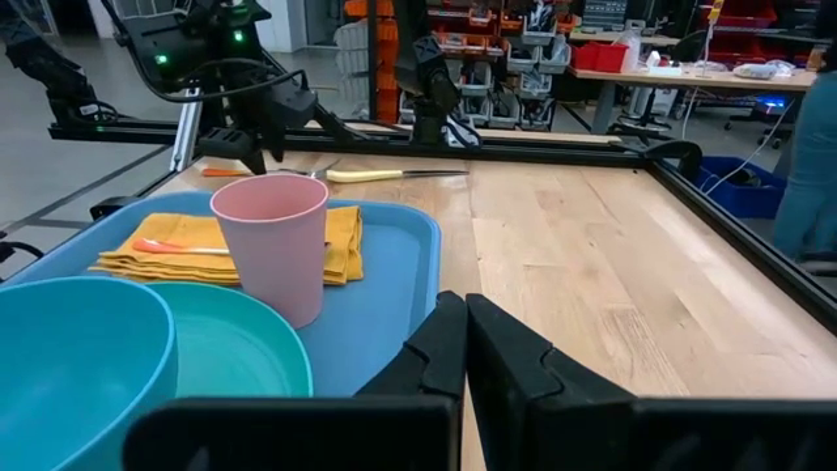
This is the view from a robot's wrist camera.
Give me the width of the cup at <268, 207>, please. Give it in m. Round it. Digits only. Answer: 0.07
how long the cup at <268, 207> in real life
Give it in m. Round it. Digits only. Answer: 0.10
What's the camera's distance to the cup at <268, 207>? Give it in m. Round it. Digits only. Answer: 0.35
